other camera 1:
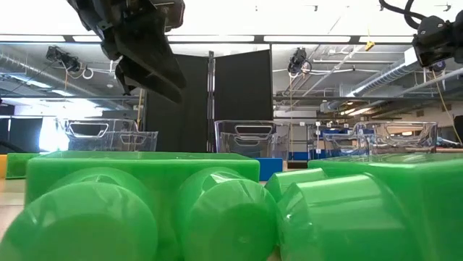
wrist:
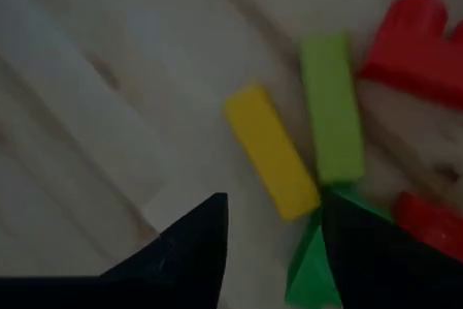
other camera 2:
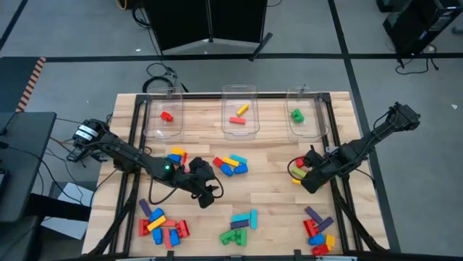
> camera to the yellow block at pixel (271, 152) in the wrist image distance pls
17.7 centimetres.
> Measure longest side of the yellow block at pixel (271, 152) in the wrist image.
7.4 centimetres.
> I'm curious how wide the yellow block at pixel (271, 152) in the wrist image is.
2.4 centimetres.
